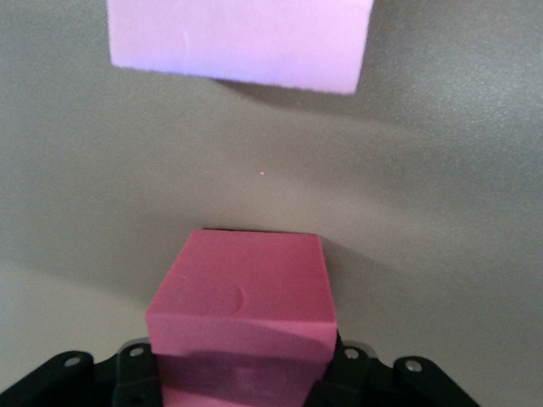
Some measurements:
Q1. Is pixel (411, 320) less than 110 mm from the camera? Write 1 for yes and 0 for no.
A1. 0

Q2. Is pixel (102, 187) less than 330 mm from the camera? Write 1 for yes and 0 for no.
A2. 1

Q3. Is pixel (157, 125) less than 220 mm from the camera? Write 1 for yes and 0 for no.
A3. 1

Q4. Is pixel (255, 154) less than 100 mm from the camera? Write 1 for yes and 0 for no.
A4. 0

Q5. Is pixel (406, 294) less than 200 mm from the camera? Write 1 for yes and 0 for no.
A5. 1

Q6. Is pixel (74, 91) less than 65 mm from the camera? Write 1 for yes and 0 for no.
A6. 0

